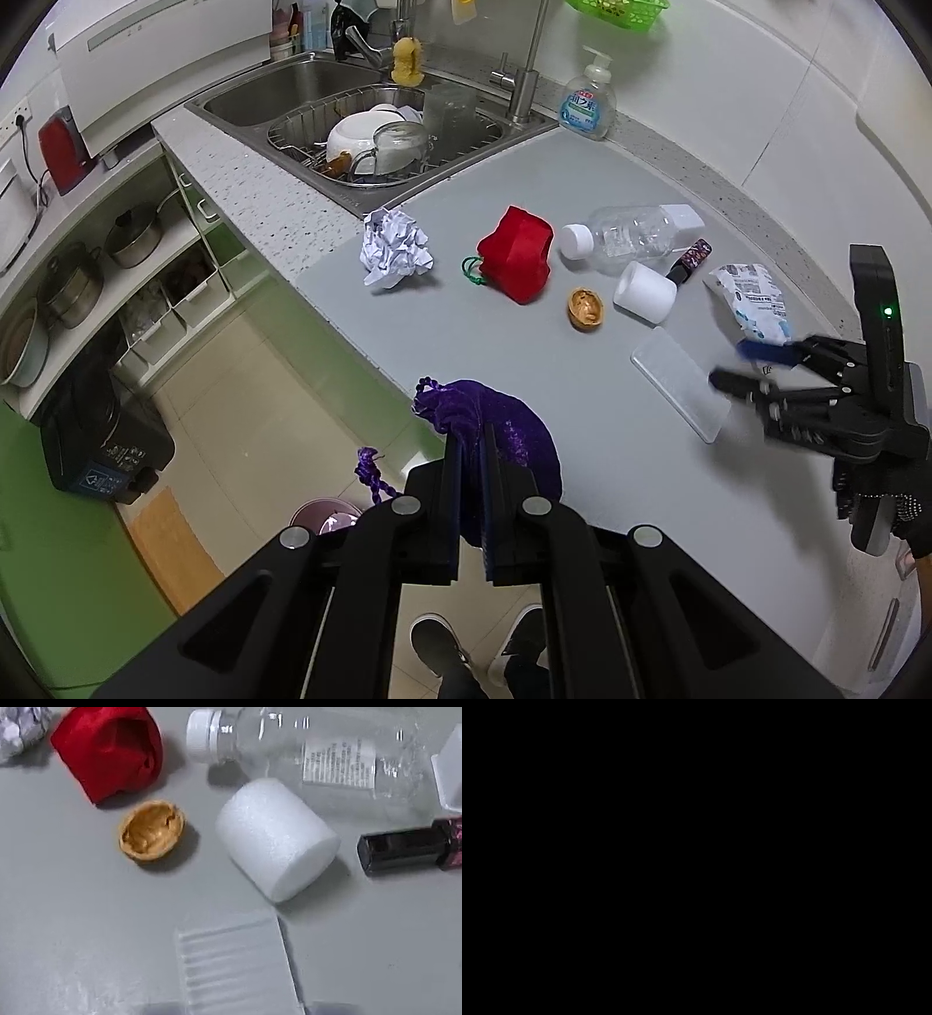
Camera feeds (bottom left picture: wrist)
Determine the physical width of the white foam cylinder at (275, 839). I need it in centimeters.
approx. 5.5 cm
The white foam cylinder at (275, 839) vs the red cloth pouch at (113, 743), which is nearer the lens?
the white foam cylinder
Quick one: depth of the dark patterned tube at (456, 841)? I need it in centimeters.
approx. 19.2 cm
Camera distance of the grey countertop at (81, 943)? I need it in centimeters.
approx. 19.8 cm
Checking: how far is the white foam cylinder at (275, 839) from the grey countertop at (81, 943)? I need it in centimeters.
approx. 11.0 cm
